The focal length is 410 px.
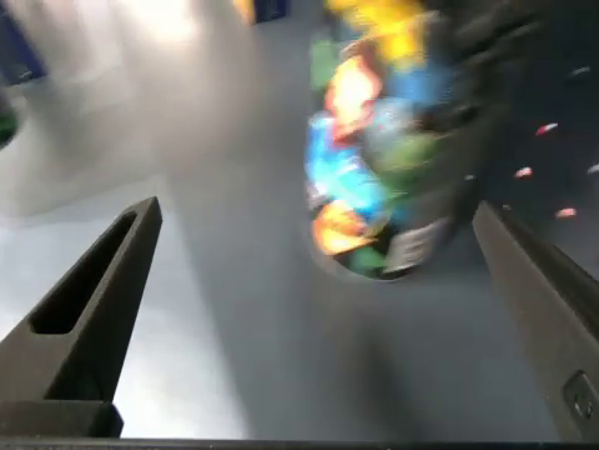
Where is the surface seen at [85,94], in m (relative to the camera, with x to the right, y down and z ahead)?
(-0.185, -0.113, 0.347)

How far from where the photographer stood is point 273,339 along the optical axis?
0.692ft

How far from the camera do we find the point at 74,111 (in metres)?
0.333

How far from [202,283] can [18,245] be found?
12.4 cm

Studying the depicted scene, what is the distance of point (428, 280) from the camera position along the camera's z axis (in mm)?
227

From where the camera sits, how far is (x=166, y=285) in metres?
0.234

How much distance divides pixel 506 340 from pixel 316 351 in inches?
3.72

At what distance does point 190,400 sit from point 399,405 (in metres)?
0.099

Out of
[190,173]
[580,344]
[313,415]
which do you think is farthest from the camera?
[190,173]

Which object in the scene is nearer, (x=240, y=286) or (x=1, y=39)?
(x=240, y=286)

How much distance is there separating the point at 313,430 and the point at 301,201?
13.7 centimetres

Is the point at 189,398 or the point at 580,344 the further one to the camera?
the point at 189,398

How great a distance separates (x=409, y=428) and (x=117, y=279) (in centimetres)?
15.0

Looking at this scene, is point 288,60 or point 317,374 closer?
point 317,374

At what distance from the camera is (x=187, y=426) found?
18.6 cm

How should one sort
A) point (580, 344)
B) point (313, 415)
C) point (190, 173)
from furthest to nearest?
1. point (190, 173)
2. point (313, 415)
3. point (580, 344)

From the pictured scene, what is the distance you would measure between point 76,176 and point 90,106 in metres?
0.082

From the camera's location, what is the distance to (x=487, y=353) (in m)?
0.201

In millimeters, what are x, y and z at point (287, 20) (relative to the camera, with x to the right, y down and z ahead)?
(-12, -197, 393)

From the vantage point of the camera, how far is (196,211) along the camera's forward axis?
0.268 meters

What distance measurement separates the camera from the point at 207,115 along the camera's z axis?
1.062ft

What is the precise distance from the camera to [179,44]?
387 mm

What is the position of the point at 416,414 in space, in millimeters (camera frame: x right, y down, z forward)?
(53, 86, 186)
